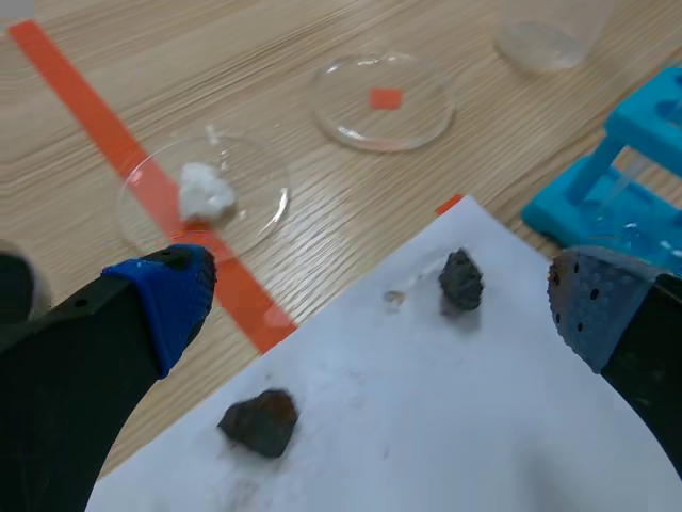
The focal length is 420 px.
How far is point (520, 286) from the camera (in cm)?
19.9
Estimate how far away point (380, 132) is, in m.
0.253
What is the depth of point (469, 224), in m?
0.218
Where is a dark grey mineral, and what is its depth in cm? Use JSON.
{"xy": [459, 281], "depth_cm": 18.2}
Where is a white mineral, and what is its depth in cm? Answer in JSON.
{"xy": [205, 193], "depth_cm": 20.9}
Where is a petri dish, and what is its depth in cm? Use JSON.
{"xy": [383, 98], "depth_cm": 27.0}
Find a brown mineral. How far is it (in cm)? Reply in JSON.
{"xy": [261, 418], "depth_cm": 14.9}
